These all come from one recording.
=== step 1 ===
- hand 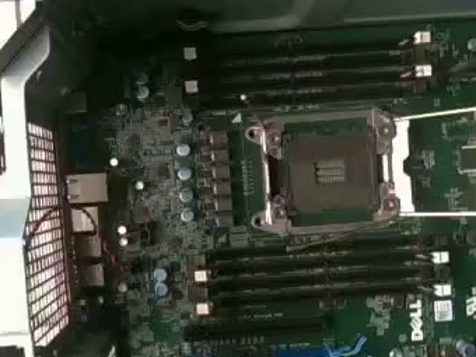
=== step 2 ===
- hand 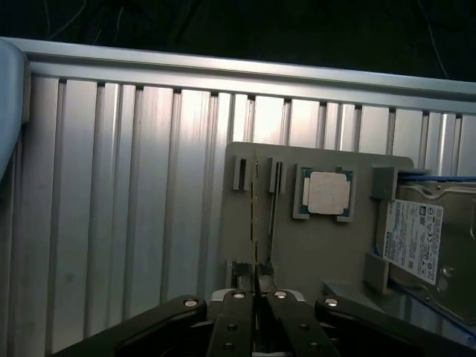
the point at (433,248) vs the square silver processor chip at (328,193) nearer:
The point at (433,248)
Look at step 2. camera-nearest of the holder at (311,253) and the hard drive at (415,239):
The hard drive
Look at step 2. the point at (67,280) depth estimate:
0.31 meters
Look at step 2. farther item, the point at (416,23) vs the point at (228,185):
The point at (416,23)
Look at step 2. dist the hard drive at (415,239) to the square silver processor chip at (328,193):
0.09 meters
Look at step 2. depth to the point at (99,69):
0.31 meters
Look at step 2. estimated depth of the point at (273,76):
0.32 meters
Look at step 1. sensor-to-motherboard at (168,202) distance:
0.35 meters
